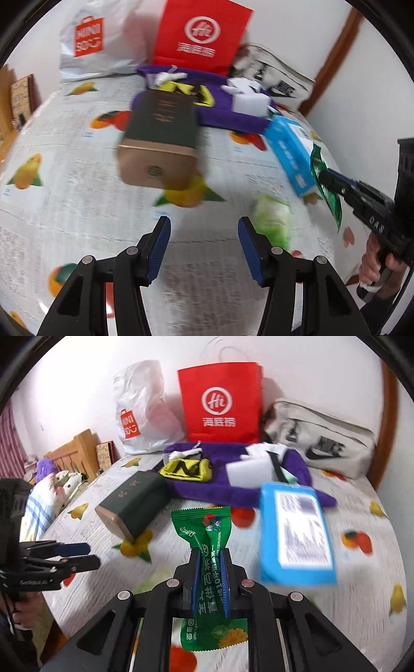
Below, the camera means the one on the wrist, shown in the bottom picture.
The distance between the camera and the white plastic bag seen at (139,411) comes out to three hundred sixty-four millimetres.
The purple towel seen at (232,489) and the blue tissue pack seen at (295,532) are one hundred thirty-one millimetres apart.
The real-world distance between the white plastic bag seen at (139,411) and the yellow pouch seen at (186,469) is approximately two hundred fifty-one millimetres.
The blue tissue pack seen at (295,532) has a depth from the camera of one hundred sixty-one millimetres.
